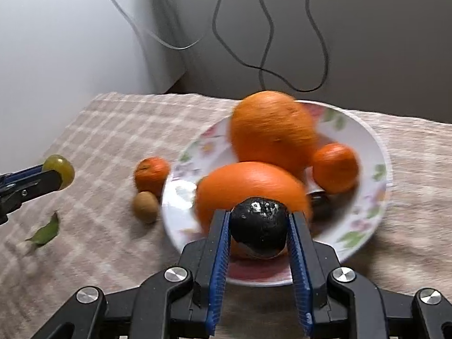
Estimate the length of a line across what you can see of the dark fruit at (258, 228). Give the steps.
Real size: about 2.5 cm
Edges: (257, 258), (260, 197)
Apparent size = sqrt((260 - 257)^2 + (258 - 197)^2) = 61 px
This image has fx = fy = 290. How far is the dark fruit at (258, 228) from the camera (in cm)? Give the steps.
Distance = focal length * real size / apparent size = 290 * 2.5 / 61 = 11.9 cm
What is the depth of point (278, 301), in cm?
17.7
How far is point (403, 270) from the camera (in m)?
0.169
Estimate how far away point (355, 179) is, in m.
0.203
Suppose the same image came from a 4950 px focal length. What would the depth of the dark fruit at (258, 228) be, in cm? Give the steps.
Distance = focal length * real size / apparent size = 4950 * 2.5 / 61 = 202.9 cm
